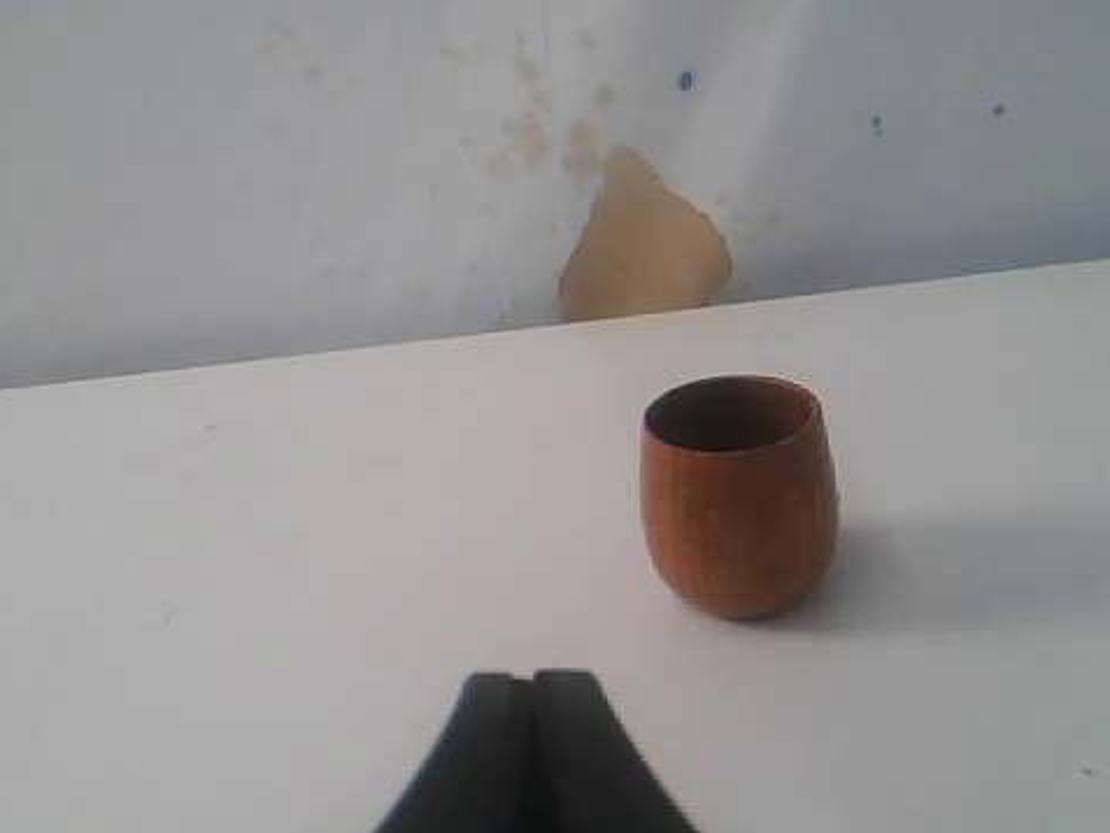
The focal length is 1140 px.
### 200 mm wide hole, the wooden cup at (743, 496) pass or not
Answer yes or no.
Yes

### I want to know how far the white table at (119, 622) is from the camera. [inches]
20.0 in from the camera.

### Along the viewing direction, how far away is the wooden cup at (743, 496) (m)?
About 0.401 m from the camera.

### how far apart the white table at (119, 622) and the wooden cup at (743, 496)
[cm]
Roughly 28.3 cm.

